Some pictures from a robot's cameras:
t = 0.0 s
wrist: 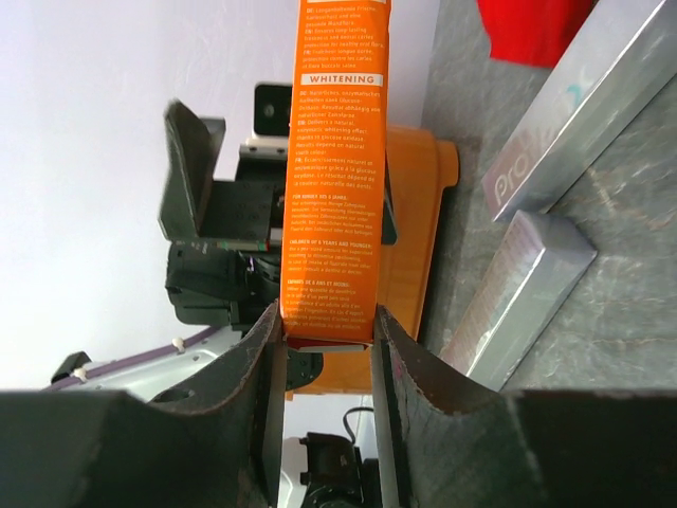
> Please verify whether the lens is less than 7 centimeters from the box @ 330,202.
Nope
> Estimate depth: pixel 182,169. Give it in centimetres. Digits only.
19.7
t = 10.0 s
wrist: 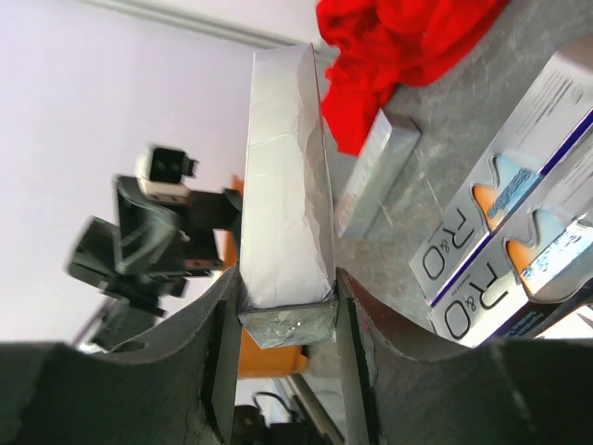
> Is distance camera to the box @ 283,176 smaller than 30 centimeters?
Yep
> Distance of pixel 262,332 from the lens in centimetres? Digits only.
14.3
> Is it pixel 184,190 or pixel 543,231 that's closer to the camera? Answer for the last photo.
pixel 543,231
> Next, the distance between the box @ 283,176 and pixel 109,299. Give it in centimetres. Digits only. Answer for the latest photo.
39.4
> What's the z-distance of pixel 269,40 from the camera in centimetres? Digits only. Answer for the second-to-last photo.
63.0
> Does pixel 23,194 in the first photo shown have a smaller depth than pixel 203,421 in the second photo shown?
Nope
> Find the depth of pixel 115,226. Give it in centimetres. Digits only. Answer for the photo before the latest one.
67.7
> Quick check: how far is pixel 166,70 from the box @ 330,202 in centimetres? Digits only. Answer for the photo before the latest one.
61.3
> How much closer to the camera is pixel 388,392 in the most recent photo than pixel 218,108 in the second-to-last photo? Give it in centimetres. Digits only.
58.8
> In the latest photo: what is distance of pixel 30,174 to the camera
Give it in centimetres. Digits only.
73.9
